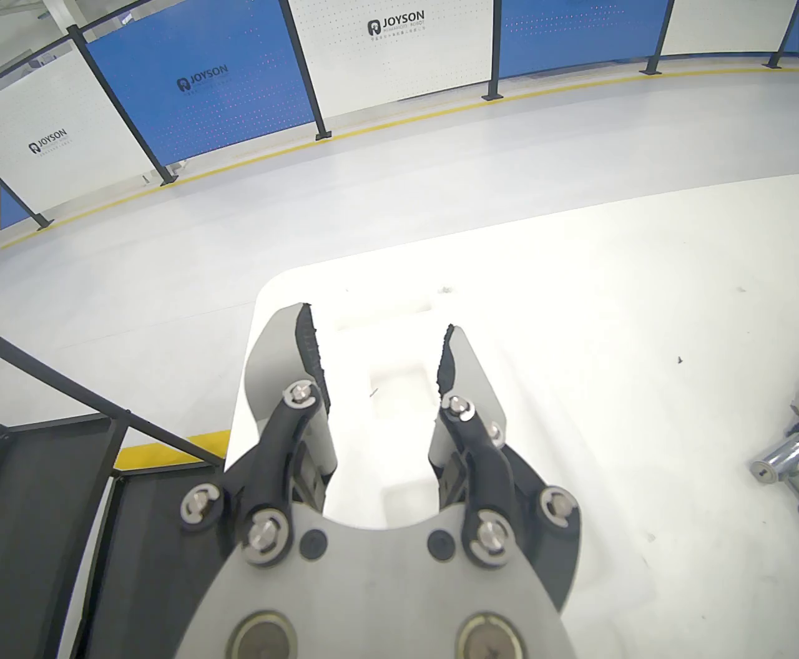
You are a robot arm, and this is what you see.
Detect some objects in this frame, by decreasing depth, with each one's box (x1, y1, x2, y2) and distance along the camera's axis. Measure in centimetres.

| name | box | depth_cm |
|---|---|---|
| white partition panel | [290, 0, 493, 116] | 205.6 |
| blue partition panel | [499, 0, 667, 77] | 203.5 |
| blue partition panel | [89, 0, 313, 164] | 202.0 |
| white plastic tray | [228, 255, 654, 632] | 25.7 |

